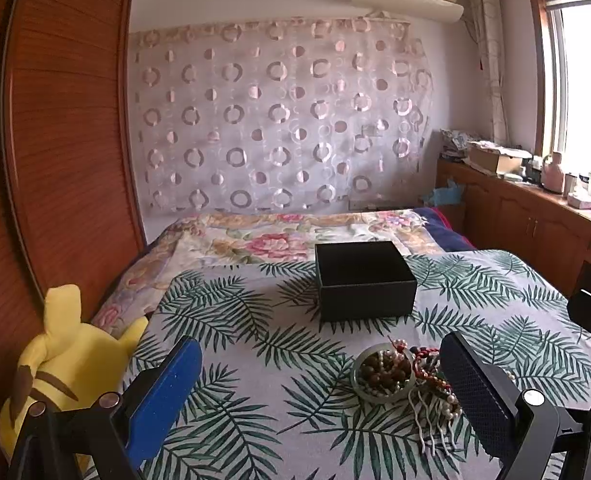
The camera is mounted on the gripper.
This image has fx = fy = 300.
the point at (335, 449) camera depth: 216 millimetres
the point at (445, 27) camera depth: 1769 millimetres
the point at (214, 279) camera depth: 502 millimetres
the point at (345, 272) camera depth: 481 millimetres
the point at (467, 460) camera depth: 177 millimetres
